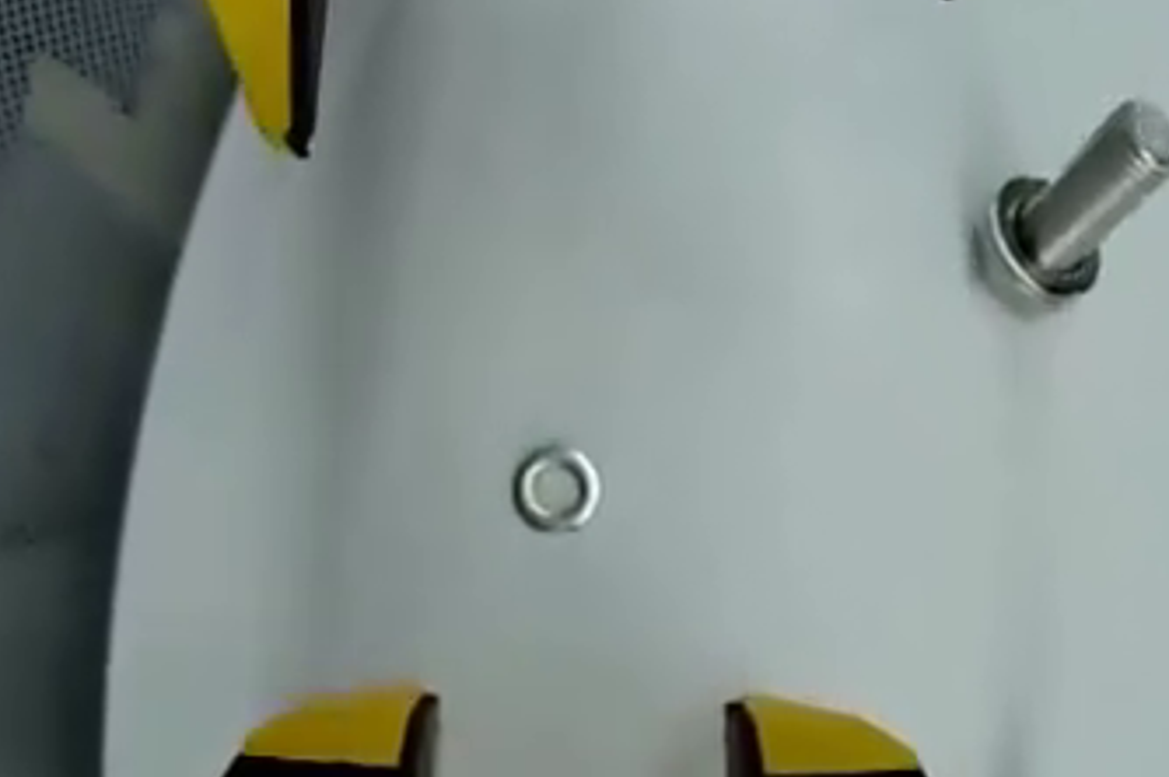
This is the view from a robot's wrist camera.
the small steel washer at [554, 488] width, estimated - 0.8 inches.
